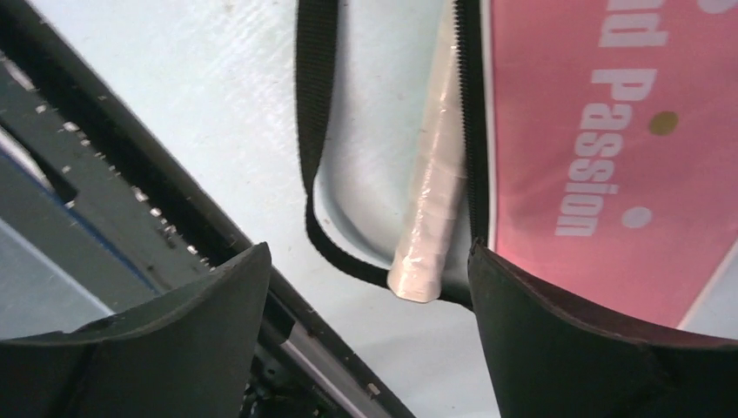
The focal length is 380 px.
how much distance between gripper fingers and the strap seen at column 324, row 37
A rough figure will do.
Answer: 4 inches
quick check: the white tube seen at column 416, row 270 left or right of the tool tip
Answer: Right
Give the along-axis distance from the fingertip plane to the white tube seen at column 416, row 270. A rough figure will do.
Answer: 1 inch
